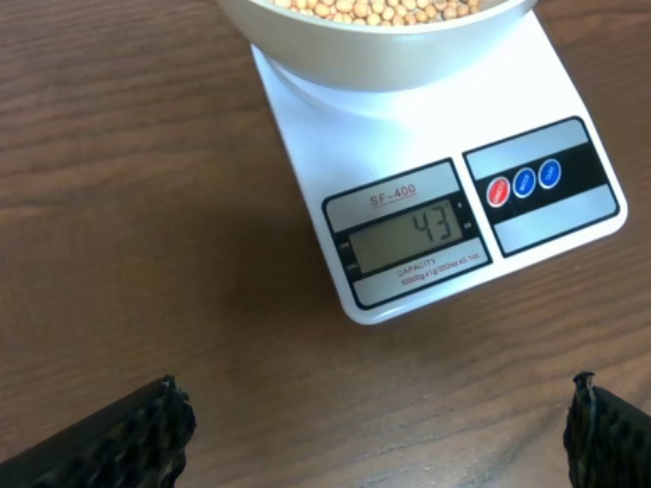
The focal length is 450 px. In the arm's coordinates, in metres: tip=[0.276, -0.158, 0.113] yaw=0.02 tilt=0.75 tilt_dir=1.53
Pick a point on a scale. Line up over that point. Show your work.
Scale: at (457, 181)
Going straight down, the gripper lands at: (363, 400)
Error right in the image ≈ 0.043 m
Error up in the image ≈ 0.102 m
Image right, in the arm's axes = (cos(yaw), sin(yaw)) = (cos(0.02), sin(0.02)) = (1.000, 0.020)
Image up, in the arm's axes = (-sin(yaw), cos(yaw)) = (-0.020, 1.000)
Move = error right × image right + error up × image up = 0.043 × (1.000, 0.020) + 0.102 × (-0.020, 1.000) = (0.041, 0.103) m
Goal = tip + move = (0.276, -0.158) + (0.041, 0.103) = (0.317, -0.055) m
Length of the move = √(0.041² + 0.103²) = 0.111 m
Lined up to begin with (within 0.02 m)? 0.111 ≥ 0.02, so no
